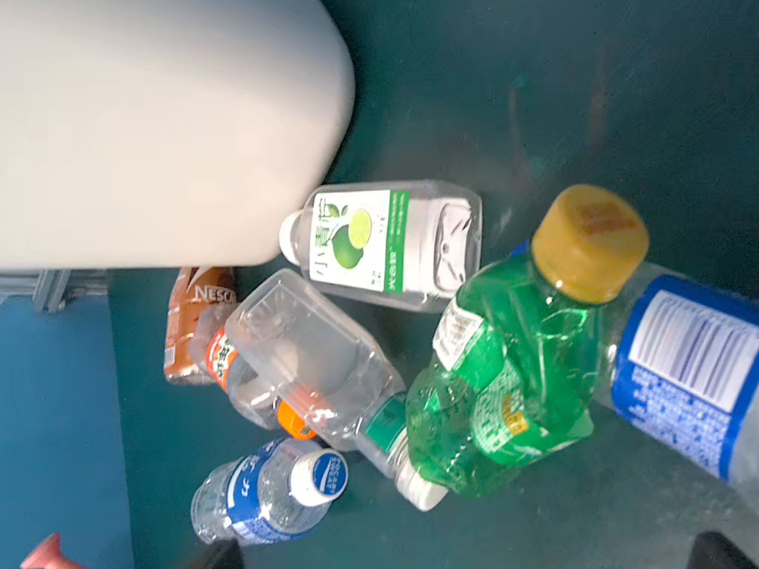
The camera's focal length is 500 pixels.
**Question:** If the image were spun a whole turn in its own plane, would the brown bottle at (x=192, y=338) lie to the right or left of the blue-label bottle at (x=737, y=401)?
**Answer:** left

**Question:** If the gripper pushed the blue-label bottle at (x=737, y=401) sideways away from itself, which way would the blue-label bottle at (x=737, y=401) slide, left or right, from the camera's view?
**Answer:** right

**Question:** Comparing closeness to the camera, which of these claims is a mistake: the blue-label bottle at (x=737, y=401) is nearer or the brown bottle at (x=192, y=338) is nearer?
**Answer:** the brown bottle is nearer

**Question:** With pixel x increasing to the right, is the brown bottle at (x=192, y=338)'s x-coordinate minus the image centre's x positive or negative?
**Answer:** negative

